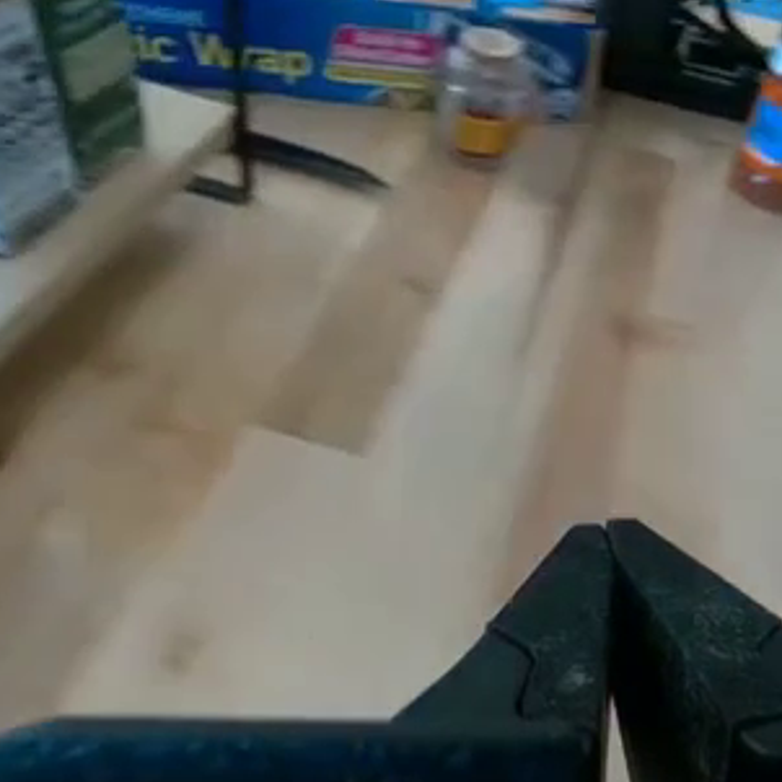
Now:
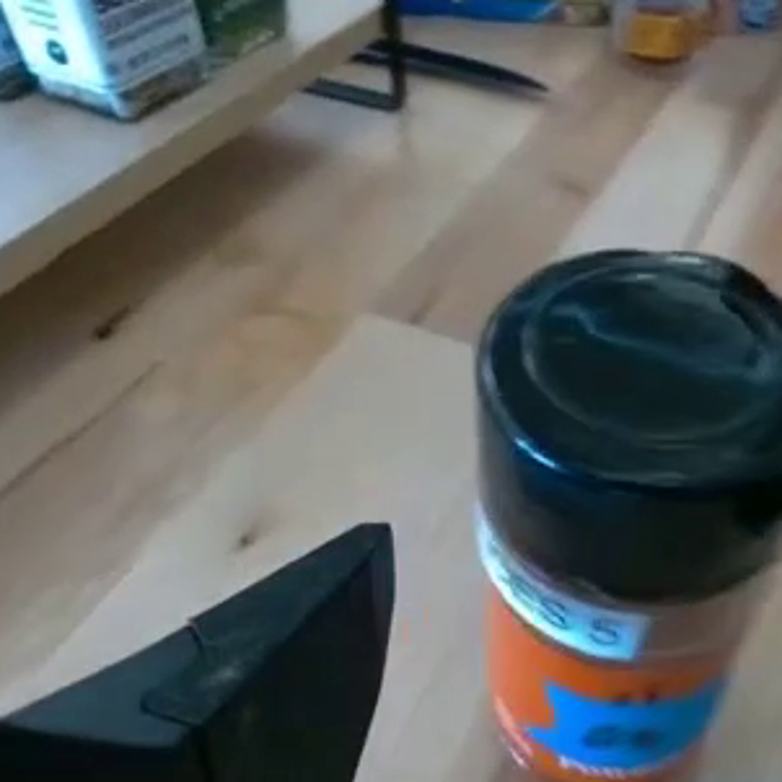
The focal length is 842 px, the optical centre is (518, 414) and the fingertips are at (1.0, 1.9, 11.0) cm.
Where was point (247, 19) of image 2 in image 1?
[111, 143]
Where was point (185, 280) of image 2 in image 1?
[66, 397]
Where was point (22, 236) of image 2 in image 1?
out of view
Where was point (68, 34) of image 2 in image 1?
out of view
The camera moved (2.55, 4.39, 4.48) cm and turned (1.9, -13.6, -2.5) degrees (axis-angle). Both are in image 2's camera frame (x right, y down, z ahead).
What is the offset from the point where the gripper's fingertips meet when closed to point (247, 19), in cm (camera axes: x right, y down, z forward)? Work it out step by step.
In image 1: (111, 143)
Lens distortion: small
Without the rotation = (111, 143) rotated by (-1.9, 13.6, 2.5) degrees = (349, 181)
Shift in y = 181 - 19 = 162 px
Pixels from centre = 181 - 414 = -233 px
Depth = (focal length × move down - pixels from centre × move ahead) / shift = (842 × 4.39 - (-233) × 4.48) / 162 = (3696.38 - (-1043.84)) / 162 = 4740.22 / 162 = 29.3 cm
Right of the camera ≈ -9.5 cm
Down from the camera ≈ -13.9 cm
From the fingertips = (right, down, depth) - fingertips = (-9.5, -13.9, 29.3) - (1.0, 1.9, 11.0) = (-10.5, -15.8, 18.3) cm
Between the fingers? no
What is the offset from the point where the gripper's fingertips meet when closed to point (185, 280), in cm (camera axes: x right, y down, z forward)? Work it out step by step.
In image 1: (66, 397)
Lens distortion: small
Without the rotation = (66, 397) rotated by (-1.9, 13.6, 2.5) degrees = (299, 411)
Shift in y = 411 - 280 = 131 px
Pixels from centre = 411 - 414 = -3 px
Depth = (focal length × move down - pixels from centre × move ahead) / shift = (842 × 4.39 - (-3) × 4.48) / 131 = (3696.38 - (-13.44)) / 131 = 3709.82 / 131 = 28.3 cm
Right of the camera = (x - centre x) × depth / focal length = (185 - 518) × 28.3 / 842 = -11.2 cm
Down from the camera = (y - centre y) × depth / focal length = (280 - 414) × 28.3 / 842 = -4.5 cm
From the fingertips = (right, down, depth) - fingertips = (-11.2, -4.5, 28.3) - (1.0, 1.9, 11.0) = (-12.2, -6.4, 17.3) cm
Between the fingers? no
